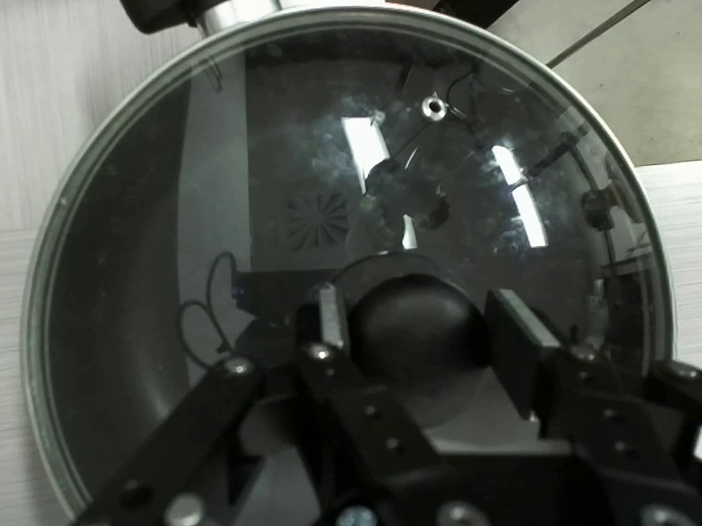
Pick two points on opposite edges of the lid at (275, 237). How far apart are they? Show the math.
Real size ≈ 23.7 cm
Edges: (27, 297), (623, 154)
Size in the image = √((623 - 27)² + (297 - 154)²) = 613 px
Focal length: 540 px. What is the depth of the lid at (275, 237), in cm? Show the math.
Distance from the camera = focal length × real size / size in the image = 540 × 23.7 / 613 = 20.9 cm
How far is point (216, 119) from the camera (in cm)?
20.2
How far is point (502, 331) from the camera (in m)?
0.16
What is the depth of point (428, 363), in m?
0.16
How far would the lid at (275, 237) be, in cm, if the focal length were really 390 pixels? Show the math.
Distance from the camera = focal length × real size / size in the image = 390 × 23.7 / 613 = 15.1 cm
